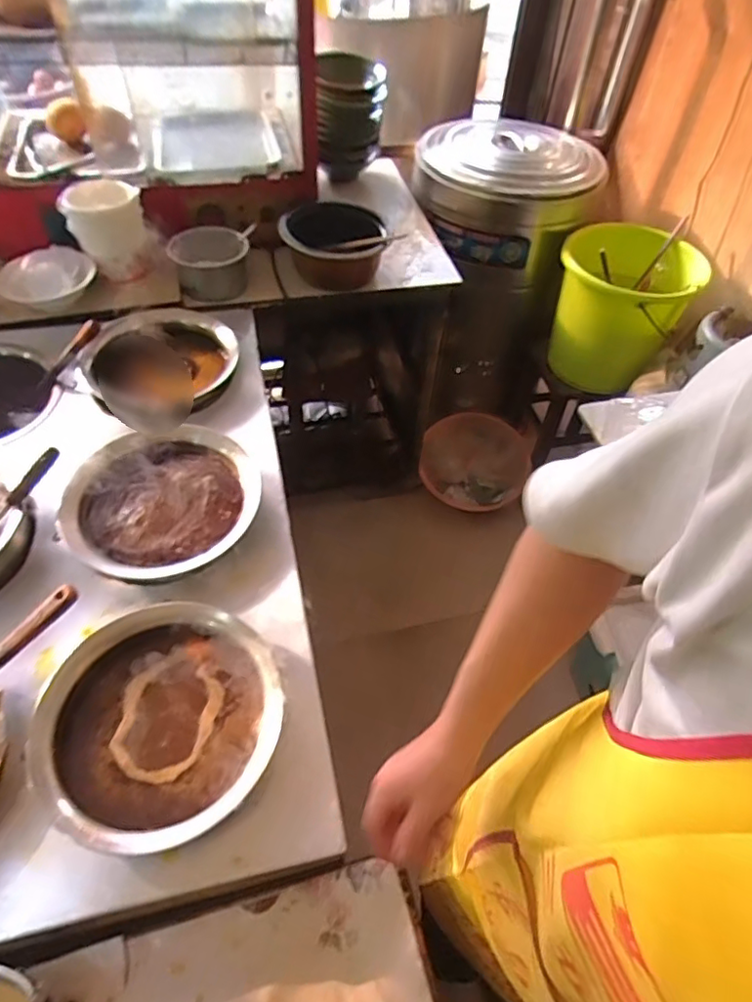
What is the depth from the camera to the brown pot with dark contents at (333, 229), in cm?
119.5
